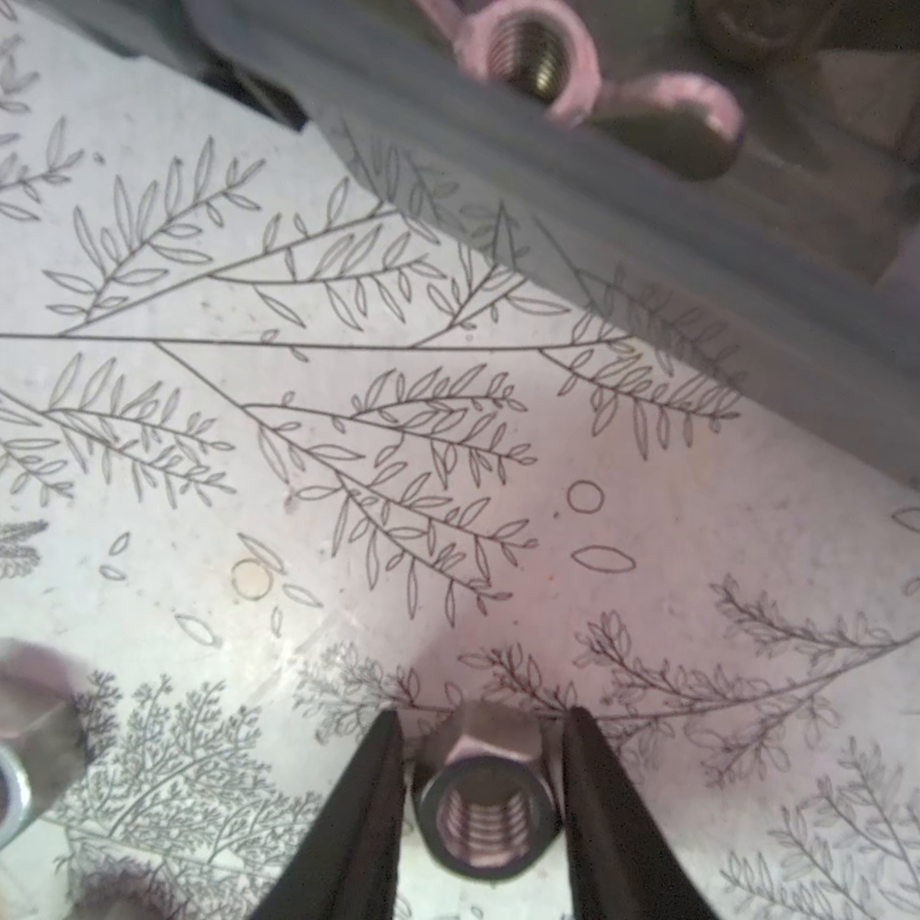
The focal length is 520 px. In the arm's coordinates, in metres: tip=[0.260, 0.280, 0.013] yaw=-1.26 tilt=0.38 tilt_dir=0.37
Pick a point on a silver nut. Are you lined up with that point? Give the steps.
Silver nut: pixel (484, 803)
Where the gripper would land: (485, 745)
Offset right in the picture ≈ 0.000 m
Offset up in the picture ≈ -0.010 m
Picture right, in the arm's axes = (cos(yaw), sin(yaw)) = (cos(-1.26), sin(-1.26)) = (0.306, -0.952)
Picture up, in the arm's axes = (-sin(yaw), cos(yaw)) = (0.952, 0.306)
Move = offset right · picture right + offset up · picture up = 0.000 · (0.306, -0.952) + (-0.010) · (0.952, 0.306) = (-0.010, -0.003) m
Target = tip + move = (0.260, 0.280) + (-0.010, -0.003) = (0.250, 0.277) m
Length of the move = √((-0.010)² + (-0.003)²) = 0.010 m
Lined up (within 0.02 m)? 0.010 < 0.02, so yes
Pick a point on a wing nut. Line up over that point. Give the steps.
Wing nut: pixel (550, 56)
Where the gripper would land: (485, 745)
Offset right in the picture ≈ 0.009 m
Offset up in the picture ≈ 0.102 m
Picture right, in the arm's axes = (cos(yaw), sin(yaw)) = (cos(-1.26), sin(-1.26)) = (0.306, -0.952)
Picture up, in the arm's axes = (-sin(yaw), cos(yaw)) = (0.952, 0.306)
Move = offset right · picture right + offset up · picture up = 0.009 · (0.306, -0.952) + 0.102 · (0.952, 0.306) = (0.100, 0.023) m
Target = tip + move = (0.260, 0.280) + (0.100, 0.023) = (0.360, 0.303) m
Length of the move = √(0.100² + 0.023²) = 0.103 m
Already lined up (within 0.02 m)? 0.103 ≥ 0.02, so no
